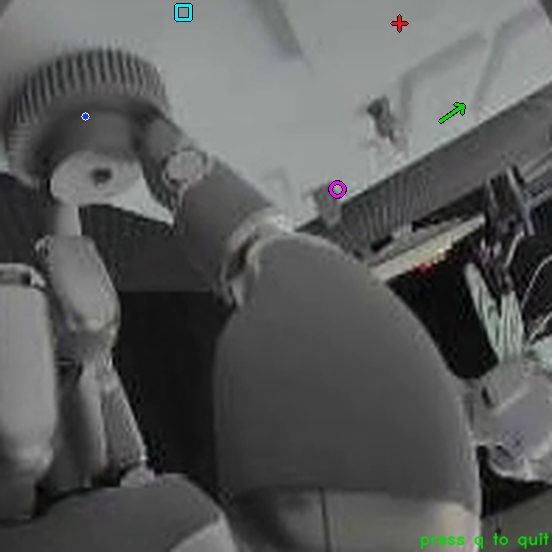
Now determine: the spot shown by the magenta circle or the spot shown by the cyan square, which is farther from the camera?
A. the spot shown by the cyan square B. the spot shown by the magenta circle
B
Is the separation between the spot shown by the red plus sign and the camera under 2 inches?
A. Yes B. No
B
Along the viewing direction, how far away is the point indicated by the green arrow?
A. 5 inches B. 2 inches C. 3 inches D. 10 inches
D
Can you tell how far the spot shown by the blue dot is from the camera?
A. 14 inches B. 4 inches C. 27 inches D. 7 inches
B
